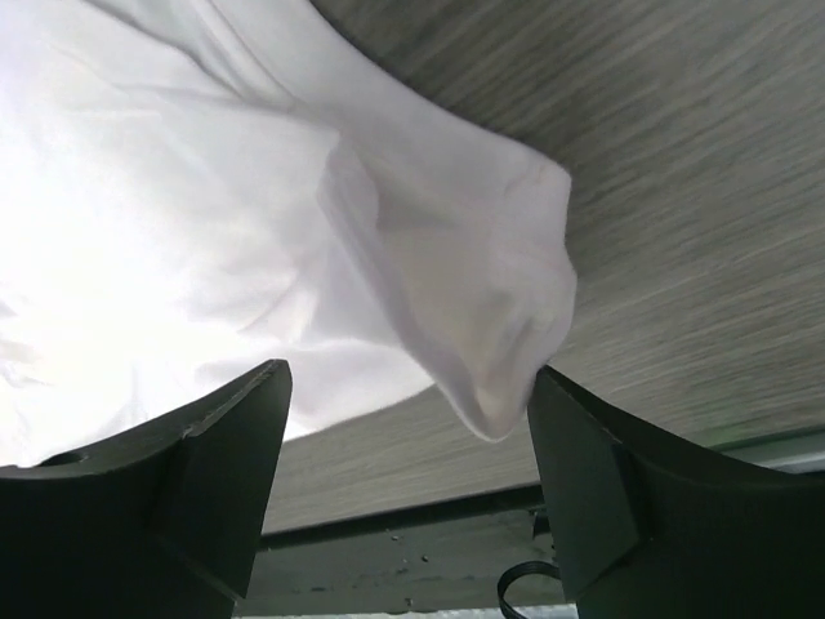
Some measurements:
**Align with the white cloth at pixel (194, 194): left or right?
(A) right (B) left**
B

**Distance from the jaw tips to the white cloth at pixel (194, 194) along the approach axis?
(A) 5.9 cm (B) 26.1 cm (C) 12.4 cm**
A

